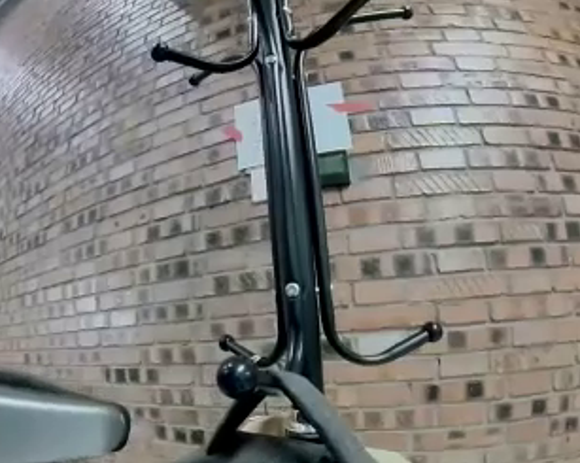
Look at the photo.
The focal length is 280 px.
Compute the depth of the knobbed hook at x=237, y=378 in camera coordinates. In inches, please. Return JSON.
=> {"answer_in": 4.8}
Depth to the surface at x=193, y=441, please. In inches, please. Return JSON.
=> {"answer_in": 24.7}
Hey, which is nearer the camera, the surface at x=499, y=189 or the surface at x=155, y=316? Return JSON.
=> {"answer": "surface at x=499, y=189"}
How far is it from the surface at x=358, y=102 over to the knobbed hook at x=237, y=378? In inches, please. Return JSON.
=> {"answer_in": 30.7}
